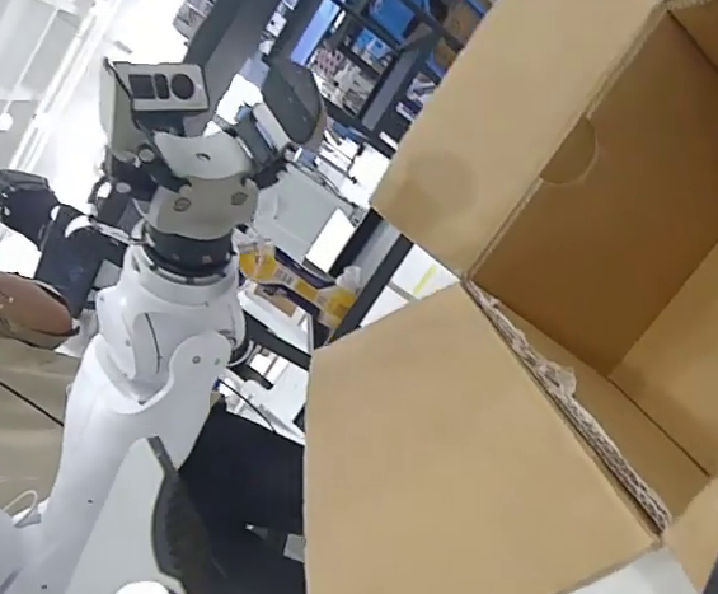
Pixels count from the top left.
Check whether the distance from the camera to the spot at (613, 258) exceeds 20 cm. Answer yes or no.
Yes.

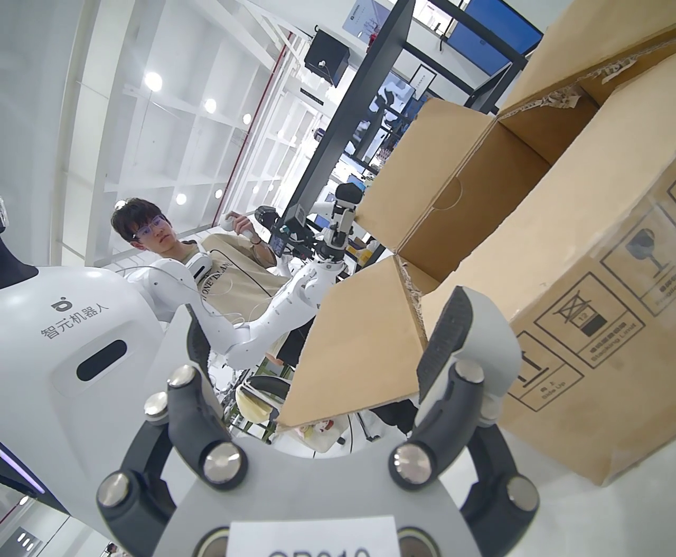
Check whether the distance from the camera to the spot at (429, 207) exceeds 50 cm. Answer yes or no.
No.

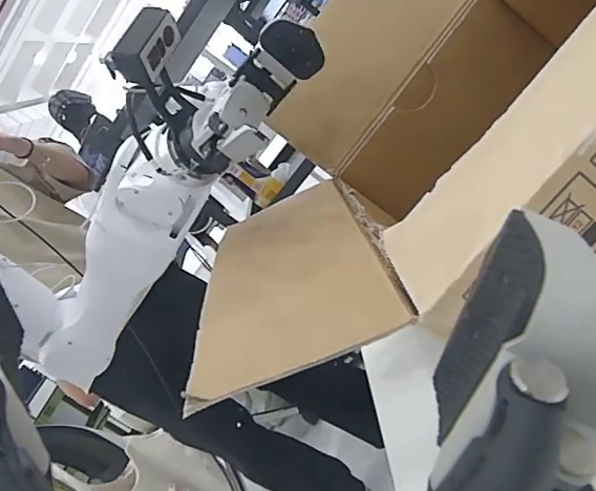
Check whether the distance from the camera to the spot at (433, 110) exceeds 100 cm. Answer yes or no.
No.

